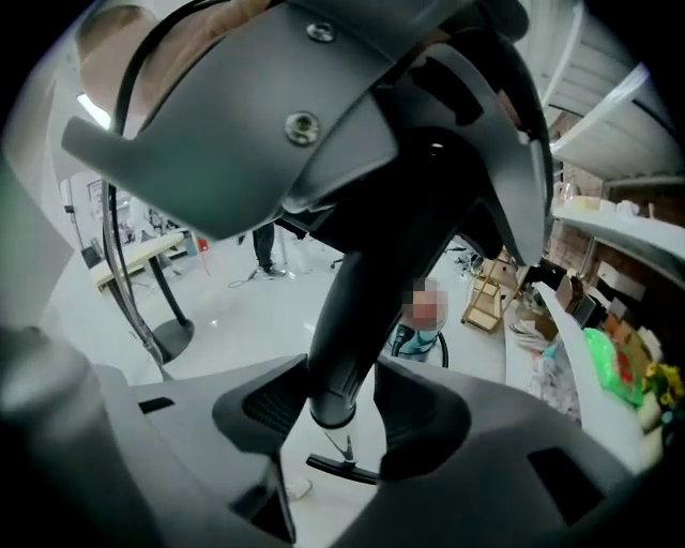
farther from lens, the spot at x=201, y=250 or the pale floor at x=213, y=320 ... spot at x=201, y=250
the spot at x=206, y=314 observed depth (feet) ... 4
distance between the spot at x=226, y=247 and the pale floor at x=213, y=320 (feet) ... 8
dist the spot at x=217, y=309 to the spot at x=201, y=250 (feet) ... 9
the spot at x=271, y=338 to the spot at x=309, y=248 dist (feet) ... 6
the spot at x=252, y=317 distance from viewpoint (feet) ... 4
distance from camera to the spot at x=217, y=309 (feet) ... 4
